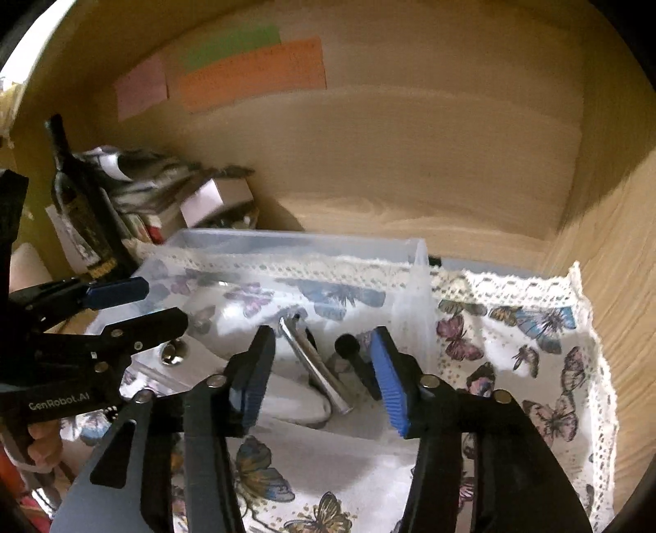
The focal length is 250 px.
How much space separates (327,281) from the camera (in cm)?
27.4

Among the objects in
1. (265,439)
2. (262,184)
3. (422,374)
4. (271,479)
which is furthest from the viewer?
(262,184)

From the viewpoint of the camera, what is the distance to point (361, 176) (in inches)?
11.14

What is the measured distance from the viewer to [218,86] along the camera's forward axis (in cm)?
24.0

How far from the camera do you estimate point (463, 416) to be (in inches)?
2.48

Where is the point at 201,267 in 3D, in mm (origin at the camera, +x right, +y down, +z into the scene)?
(-150, -5, 289)

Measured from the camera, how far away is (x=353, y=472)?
130mm

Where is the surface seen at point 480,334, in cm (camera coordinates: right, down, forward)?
(15.1, 6.0, 20.1)

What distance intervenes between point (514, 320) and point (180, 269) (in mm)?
396

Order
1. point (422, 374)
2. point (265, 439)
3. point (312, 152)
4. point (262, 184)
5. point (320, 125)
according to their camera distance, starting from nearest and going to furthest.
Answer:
point (422, 374) < point (265, 439) < point (320, 125) < point (312, 152) < point (262, 184)

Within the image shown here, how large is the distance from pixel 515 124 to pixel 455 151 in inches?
3.35

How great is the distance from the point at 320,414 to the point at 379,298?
13.5cm

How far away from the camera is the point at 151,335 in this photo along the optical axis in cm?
10.9

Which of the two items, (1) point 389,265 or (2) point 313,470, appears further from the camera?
(1) point 389,265

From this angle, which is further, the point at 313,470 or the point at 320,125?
the point at 320,125

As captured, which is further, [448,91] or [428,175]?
[428,175]

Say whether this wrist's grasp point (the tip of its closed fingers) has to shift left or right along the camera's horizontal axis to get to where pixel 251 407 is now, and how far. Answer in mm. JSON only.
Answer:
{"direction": "left", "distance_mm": 25}

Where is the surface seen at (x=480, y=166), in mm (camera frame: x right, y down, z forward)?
(180, -119, 227)

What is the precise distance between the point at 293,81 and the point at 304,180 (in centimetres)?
12.8

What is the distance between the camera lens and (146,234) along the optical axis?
28.1 centimetres

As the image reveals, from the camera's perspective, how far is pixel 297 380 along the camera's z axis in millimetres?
188

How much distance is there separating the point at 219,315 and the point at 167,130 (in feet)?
0.986

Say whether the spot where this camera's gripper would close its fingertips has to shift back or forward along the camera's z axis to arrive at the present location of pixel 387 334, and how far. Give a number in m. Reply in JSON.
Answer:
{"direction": "back", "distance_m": 0.019}

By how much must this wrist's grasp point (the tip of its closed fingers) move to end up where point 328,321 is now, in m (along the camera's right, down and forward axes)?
(0.005, 0.010, 0.107)

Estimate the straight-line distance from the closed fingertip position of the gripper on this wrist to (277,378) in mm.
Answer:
73

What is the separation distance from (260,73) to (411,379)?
0.323 metres

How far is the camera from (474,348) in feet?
0.629
